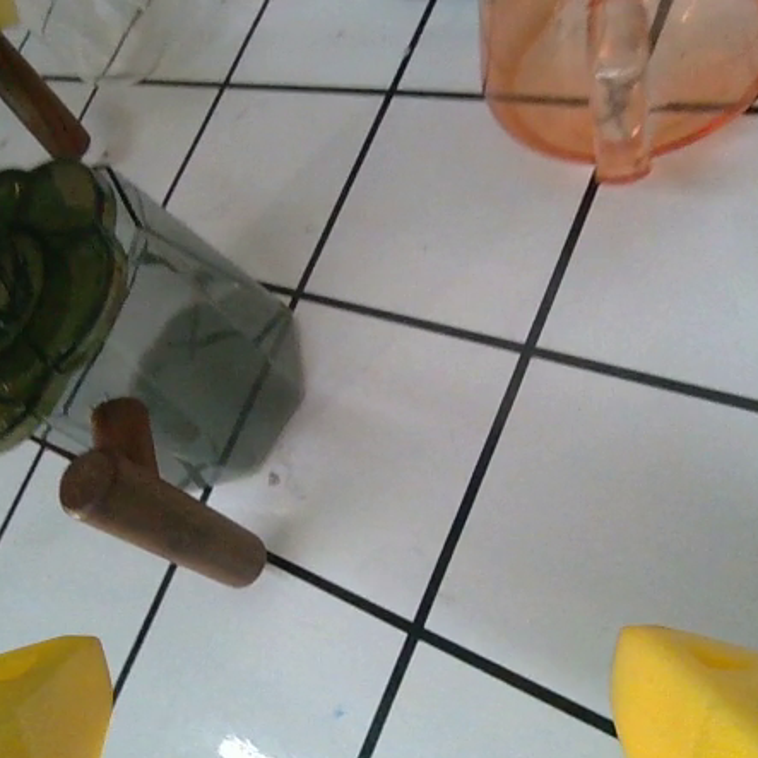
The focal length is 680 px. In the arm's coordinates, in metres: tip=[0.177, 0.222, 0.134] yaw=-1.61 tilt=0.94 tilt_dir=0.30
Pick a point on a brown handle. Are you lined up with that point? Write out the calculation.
Brown handle: pixel (12, 77)
Going straight down, the gripper lands at: (534, 684)
Offset right in the picture: about -0.190 m
Offset up in the picture: about 0.265 m
Picture right, in the arm's axes = (cos(yaw), sin(yaw)) = (cos(-1.61), sin(-1.61)) = (-0.039, -0.999)
Picture up, in the arm's axes = (-sin(yaw), cos(yaw)) = (0.999, -0.039)
Move = offset right * picture right + offset up * picture up = -0.190 * (-0.039, -0.999) + 0.265 * (0.999, -0.039) = (0.272, 0.179) m
Goal = tip + move = (0.177, 0.222) + (0.272, 0.179) = (0.449, 0.401) m
Distance to move = sqrt(0.272^2 + 0.179^2) = 0.326 m
Lined up (within 0.02 m)? 0.326 >= 0.02, so no
